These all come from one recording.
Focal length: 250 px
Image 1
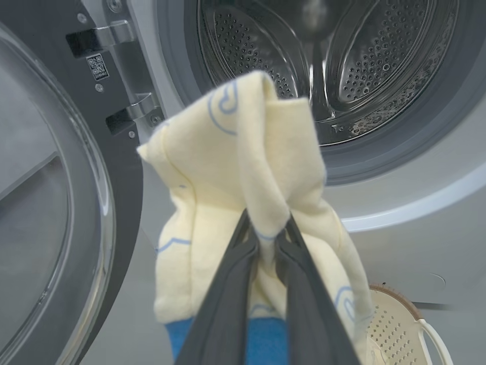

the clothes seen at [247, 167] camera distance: 0.084 m
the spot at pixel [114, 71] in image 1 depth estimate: 0.245 m
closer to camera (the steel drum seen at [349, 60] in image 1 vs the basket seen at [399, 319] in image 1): the basket
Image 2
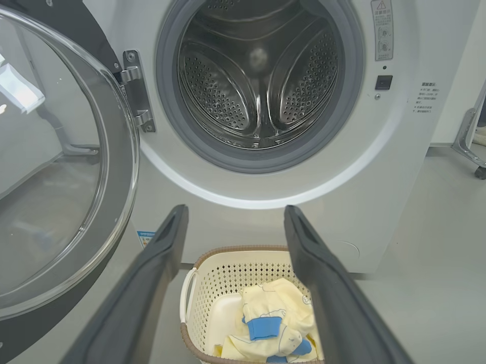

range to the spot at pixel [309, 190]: 0.500 m
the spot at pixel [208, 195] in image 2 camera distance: 0.517 m
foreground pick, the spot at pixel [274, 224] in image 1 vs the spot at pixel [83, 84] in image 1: the spot at pixel [274, 224] in image 1
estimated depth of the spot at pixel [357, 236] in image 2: 0.537 m
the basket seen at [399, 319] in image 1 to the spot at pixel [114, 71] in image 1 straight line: 0.479 m
